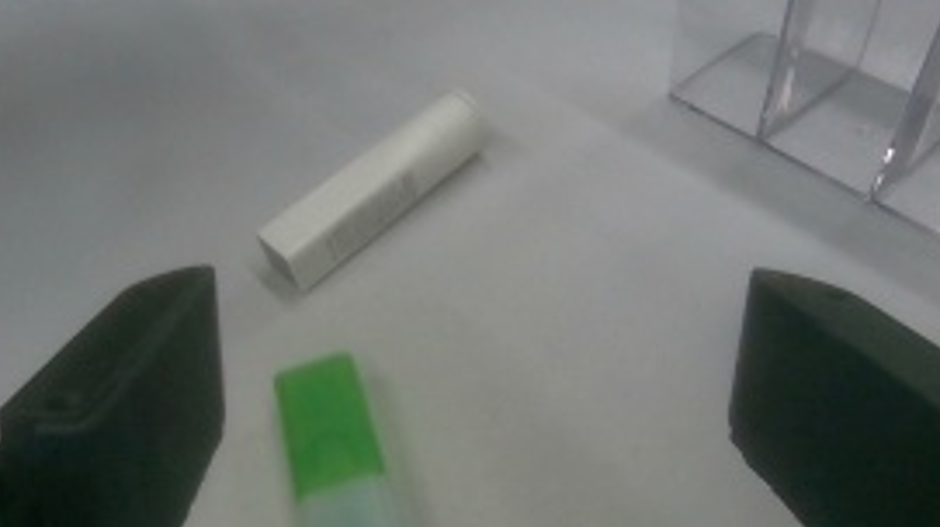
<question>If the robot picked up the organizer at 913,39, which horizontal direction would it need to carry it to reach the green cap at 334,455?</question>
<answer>left</answer>
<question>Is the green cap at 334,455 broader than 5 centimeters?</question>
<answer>no</answer>
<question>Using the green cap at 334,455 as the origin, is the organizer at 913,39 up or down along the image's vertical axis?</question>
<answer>up</answer>
